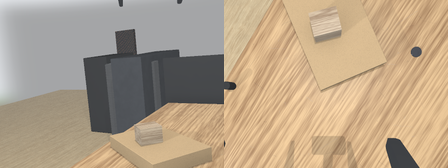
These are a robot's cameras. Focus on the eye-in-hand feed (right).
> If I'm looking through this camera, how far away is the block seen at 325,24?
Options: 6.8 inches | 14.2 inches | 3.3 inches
14.2 inches
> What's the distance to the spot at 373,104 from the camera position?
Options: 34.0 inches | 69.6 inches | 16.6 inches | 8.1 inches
16.6 inches
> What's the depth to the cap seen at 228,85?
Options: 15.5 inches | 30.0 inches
15.5 inches
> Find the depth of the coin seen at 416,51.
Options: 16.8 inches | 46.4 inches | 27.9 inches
16.8 inches
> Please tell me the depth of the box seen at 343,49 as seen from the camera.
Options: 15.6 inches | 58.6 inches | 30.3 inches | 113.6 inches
15.6 inches
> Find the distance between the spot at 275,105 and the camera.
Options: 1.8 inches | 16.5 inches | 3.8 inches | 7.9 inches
16.5 inches
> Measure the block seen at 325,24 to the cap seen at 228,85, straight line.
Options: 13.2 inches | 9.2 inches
9.2 inches
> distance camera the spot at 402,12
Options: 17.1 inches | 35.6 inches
17.1 inches
